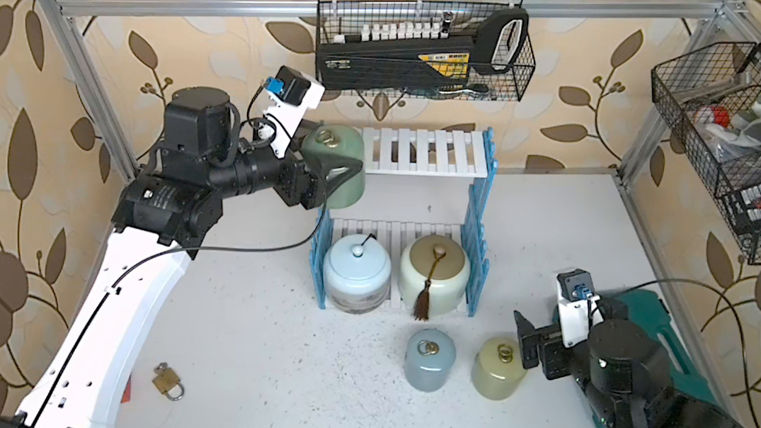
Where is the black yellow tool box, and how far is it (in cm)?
(379, 62), 84.3 cm
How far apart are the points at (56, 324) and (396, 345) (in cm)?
64.5
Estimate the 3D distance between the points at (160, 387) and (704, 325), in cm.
102.6
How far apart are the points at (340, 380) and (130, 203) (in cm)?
55.3
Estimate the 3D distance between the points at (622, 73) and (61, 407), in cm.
110.5
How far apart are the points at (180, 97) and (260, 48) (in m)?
0.562
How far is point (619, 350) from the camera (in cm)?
51.6
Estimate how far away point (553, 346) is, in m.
0.636
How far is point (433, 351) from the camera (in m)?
0.846
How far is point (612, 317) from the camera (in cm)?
65.8
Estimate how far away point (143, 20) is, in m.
0.975
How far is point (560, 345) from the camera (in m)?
0.634
